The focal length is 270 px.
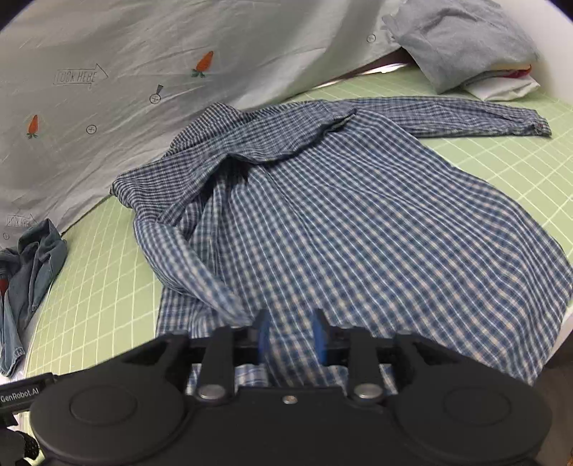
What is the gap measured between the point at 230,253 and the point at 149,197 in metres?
0.211

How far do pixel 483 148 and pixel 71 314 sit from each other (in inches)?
28.10

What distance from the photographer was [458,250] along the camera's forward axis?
0.211 m

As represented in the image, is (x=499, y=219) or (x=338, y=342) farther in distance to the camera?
(x=499, y=219)

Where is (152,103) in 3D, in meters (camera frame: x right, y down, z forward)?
(-0.328, -0.338, 0.494)

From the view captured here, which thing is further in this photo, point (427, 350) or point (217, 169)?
point (217, 169)

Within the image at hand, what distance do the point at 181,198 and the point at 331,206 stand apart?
206mm

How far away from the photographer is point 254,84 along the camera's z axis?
1.792ft

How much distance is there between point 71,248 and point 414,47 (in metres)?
0.894

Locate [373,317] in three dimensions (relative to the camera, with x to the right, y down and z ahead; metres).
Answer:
(0.065, 0.056, 0.205)

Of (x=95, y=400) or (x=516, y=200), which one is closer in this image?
(x=95, y=400)

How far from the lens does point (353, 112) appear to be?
0.379m

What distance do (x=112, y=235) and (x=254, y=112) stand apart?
401mm

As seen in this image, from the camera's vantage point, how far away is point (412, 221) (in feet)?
0.818

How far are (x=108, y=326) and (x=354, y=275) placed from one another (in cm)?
32.2

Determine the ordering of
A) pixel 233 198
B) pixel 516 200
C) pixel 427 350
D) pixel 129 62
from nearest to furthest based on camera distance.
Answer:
1. pixel 427 350
2. pixel 516 200
3. pixel 233 198
4. pixel 129 62

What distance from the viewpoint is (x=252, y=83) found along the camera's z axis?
0.544 metres

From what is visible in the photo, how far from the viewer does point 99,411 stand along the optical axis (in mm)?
39

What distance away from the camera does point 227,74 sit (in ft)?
1.661

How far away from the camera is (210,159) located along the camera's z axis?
0.411 m

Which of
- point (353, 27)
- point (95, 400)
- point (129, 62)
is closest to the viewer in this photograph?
point (95, 400)

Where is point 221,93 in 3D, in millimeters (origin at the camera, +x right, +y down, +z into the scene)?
(-170, -365, 537)

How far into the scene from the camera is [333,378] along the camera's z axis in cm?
17.2
